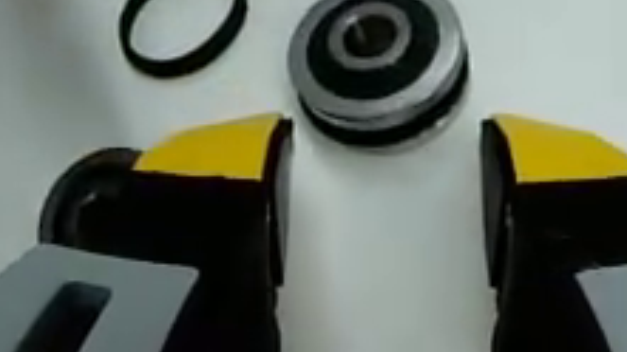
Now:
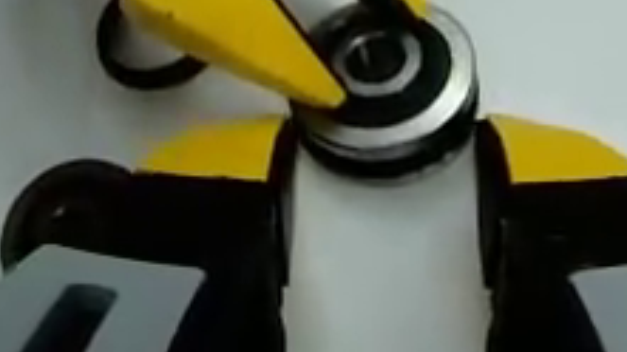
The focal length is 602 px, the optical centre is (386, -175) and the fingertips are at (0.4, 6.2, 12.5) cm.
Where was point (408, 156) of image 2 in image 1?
[401, 124]
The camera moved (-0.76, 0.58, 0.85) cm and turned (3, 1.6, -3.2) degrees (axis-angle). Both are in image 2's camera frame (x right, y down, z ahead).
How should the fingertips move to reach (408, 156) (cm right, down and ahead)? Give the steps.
Same point in image 1: (401, 124)
Lens distortion: noticeable, but triangulation still works here
With the camera's turn undone = (401, 124) rotated by (-3, -1.6, 3.2) degrees = (366, 164)
Parallax in x = 366 - 408 = -42 px
Pixels from centre = 366 - 386 = -20 px
Depth = (focal length · move right - pixels from centre · move ahead) / parallax = (602 · (-0.76) - (-20) · 0.85) / (-42) = (-457.52 - (-17)) / (-42) = -440.52 / (-42) = 10.5 cm
Right of the camera ≈ 0.4 cm
Down from the camera ≈ 6.5 cm
Offset = (right, down, depth) - fingertips = (0.4, 6.5, 10.5) - (0.4, 6.2, 12.5) = (0.0, 0.3, -2.0) cm
Between the fingers? yes
